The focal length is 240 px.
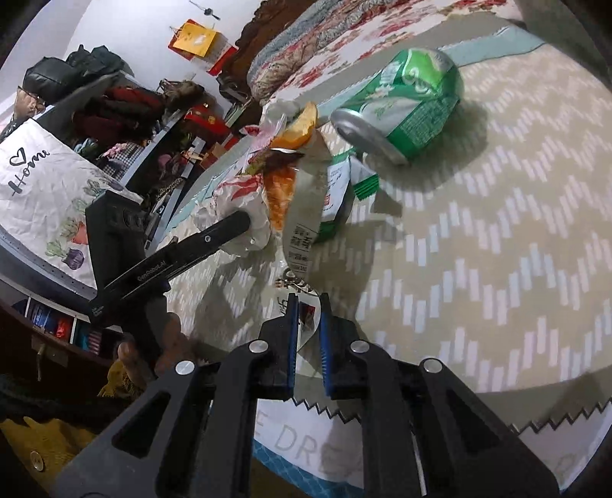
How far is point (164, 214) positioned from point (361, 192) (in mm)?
1433

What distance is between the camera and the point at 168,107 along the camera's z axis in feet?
5.21

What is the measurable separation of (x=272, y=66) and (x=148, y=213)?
46.89 inches

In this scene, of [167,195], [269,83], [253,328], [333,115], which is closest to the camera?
[333,115]

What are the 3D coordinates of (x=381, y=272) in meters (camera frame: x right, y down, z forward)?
(0.043, 0.015, 0.129)

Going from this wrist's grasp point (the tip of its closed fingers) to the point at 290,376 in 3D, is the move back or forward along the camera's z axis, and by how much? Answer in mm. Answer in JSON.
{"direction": "back", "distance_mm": 60}

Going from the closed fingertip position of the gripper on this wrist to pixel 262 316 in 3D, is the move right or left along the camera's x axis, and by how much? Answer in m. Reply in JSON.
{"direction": "left", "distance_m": 0.036}

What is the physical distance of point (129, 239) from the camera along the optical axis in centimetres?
18.7

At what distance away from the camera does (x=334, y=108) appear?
0.28 meters

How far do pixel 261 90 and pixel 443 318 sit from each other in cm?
147.5

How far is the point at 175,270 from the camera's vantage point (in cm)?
15.6

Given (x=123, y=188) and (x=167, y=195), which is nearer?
(x=123, y=188)

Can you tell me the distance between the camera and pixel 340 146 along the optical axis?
0.22 m

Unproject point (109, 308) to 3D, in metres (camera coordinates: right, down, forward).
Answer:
(-0.149, 0.047, 0.129)

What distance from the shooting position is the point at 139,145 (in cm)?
134.8

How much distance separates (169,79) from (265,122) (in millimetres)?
2352

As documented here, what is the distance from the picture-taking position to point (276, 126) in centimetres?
29.5

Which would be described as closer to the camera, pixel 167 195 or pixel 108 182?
pixel 108 182

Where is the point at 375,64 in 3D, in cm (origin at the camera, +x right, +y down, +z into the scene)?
(11.2, -29.3, 28.7)

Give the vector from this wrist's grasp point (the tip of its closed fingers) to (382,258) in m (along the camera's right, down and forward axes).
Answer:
(0.043, -0.029, 0.003)

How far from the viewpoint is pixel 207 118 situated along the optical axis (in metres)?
1.84

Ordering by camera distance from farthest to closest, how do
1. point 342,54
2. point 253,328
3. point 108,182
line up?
point 108,182 → point 342,54 → point 253,328

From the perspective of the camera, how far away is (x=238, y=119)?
1.75 metres

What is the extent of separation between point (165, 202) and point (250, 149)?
4.251 feet

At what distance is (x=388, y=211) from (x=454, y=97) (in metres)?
0.09

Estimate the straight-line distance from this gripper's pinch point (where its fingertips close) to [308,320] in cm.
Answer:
0.7

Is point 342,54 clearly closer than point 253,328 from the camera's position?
No
